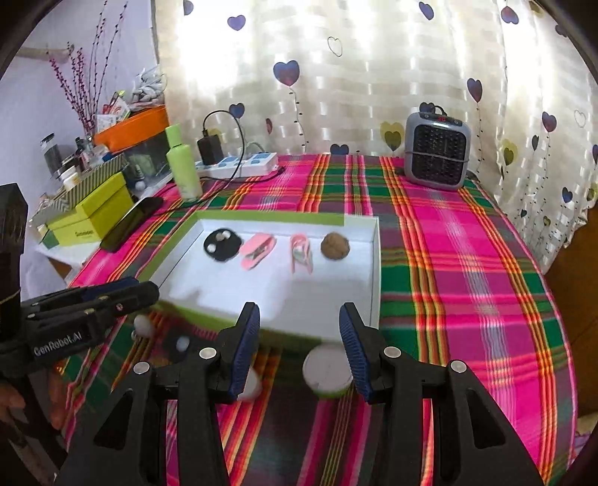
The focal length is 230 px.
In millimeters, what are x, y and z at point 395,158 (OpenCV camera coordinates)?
(226, -211, 461)

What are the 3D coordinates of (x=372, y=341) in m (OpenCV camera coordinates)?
(0.030, 0.036, 0.083)

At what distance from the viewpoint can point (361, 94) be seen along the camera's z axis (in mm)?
426

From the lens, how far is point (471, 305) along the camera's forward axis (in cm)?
17.6

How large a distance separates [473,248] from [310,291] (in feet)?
0.71

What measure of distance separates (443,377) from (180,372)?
0.305 feet

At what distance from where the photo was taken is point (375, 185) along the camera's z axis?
0.37 m

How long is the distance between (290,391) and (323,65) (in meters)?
0.57

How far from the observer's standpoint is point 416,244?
25.0cm

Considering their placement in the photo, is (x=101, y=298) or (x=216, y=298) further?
(x=216, y=298)

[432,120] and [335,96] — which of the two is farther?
[335,96]

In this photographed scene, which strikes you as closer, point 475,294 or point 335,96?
point 475,294

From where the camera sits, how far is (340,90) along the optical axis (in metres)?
0.42

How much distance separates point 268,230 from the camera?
11.31 inches

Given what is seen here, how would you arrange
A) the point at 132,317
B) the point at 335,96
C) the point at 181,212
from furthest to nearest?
the point at 335,96, the point at 181,212, the point at 132,317

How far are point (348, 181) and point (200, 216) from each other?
254 millimetres

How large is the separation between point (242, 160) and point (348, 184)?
0.24 meters

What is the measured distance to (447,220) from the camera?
0.28 metres

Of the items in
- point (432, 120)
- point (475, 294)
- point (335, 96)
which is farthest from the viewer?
point (335, 96)

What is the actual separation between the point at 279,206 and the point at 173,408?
0.29 meters

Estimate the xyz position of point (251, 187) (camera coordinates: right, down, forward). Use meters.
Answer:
(-0.083, -0.116, 0.405)

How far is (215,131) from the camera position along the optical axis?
56.2 centimetres

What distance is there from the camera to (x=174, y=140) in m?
0.34
